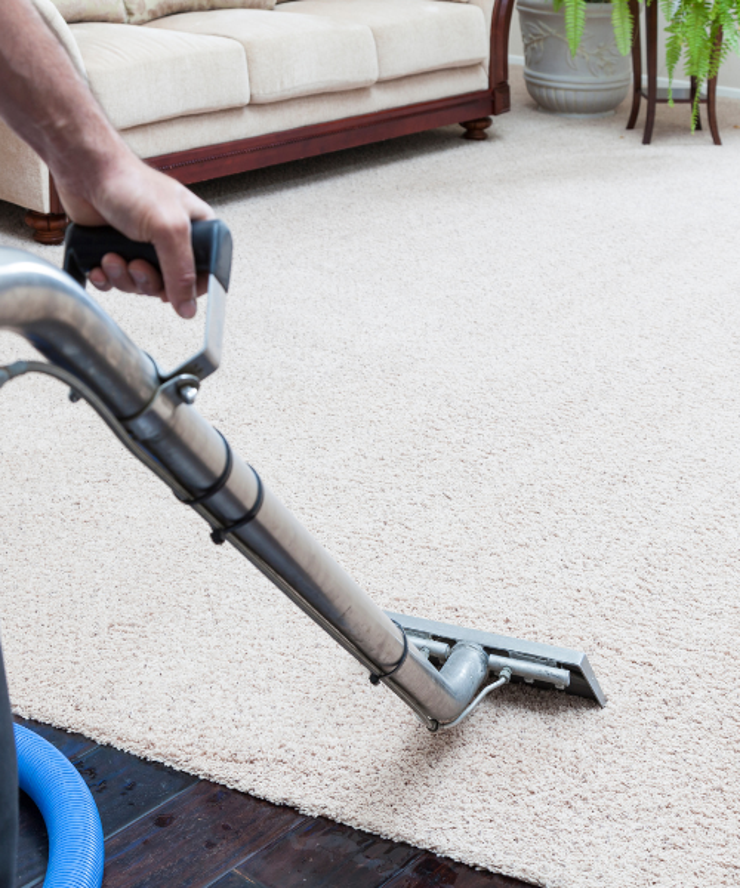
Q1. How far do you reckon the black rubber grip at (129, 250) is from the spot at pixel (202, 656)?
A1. about 0.8 metres

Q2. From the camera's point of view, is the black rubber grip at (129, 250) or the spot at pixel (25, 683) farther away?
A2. the spot at pixel (25, 683)

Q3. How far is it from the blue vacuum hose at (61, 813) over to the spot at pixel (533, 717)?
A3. about 0.6 metres

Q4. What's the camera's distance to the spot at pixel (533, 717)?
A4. about 1.8 metres

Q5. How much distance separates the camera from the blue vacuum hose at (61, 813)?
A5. about 1.6 metres

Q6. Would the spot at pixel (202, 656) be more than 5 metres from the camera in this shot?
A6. no

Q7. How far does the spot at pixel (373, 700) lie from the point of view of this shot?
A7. about 1.9 metres

